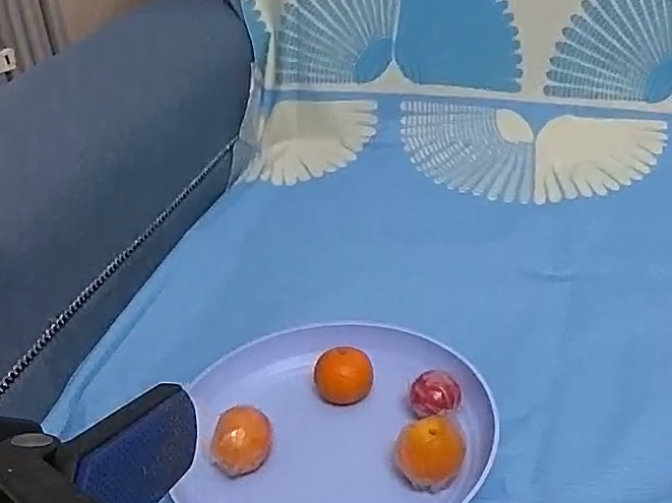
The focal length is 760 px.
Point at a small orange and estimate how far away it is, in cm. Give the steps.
Position in the image: (429, 450)
Edge pixels: (394, 453), (465, 453)
Apparent size = 465 − 394 = 71 px
True size ≈ 3.9 cm
Distance from the camera = focal length × true size ÷ apparent size = 760 × 3.9 ÷ 71 = 41.7 cm
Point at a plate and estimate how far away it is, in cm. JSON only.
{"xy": [327, 501], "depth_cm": 40.5}
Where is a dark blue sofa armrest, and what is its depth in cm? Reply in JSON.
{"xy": [102, 152], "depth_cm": 56.5}
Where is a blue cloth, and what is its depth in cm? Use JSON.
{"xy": [564, 299], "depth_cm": 56.2}
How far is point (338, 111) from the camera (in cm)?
81.2
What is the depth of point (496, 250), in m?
0.623
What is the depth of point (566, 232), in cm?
63.7
